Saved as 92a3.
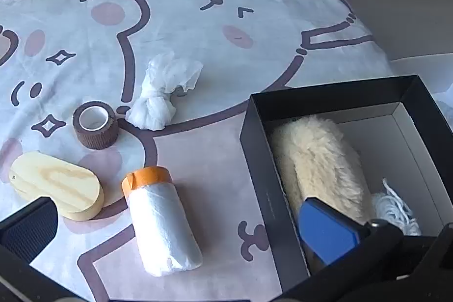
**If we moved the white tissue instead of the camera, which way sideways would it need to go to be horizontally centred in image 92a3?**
Right.

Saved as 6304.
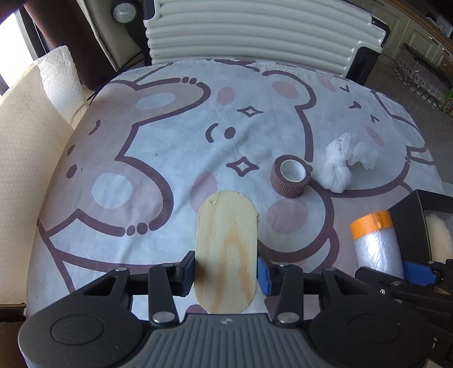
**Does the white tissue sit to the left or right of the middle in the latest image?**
Right.

